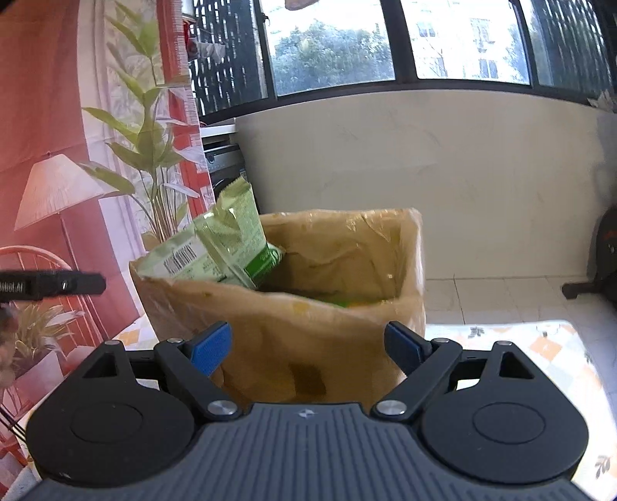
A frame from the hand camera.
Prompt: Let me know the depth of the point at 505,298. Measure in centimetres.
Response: Depth: 121.4 cm.

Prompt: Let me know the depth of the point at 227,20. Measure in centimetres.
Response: Depth: 132.6 cm.

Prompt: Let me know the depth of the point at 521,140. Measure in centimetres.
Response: Depth: 104.8 cm.

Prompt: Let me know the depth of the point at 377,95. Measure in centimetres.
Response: Depth: 119.9 cm.

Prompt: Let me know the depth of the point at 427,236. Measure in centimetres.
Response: Depth: 141.4 cm.

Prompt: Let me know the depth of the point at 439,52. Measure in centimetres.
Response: Depth: 110.8 cm.

